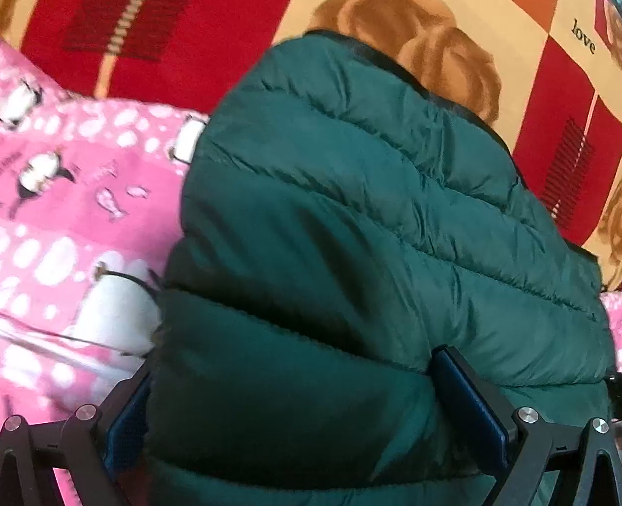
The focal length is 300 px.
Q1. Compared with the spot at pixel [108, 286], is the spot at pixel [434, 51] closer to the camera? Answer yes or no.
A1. no

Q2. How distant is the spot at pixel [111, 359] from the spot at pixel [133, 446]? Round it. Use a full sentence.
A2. The real-world distance between the spot at pixel [133, 446] and the spot at pixel [111, 359] is approximately 4cm.

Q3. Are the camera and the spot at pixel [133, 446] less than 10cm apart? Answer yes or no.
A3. yes

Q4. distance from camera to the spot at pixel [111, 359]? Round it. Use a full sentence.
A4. The spot at pixel [111, 359] sits 9cm from the camera.

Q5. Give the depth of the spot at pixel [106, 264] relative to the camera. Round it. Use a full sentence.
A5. The camera depth at the spot at pixel [106, 264] is 11cm.

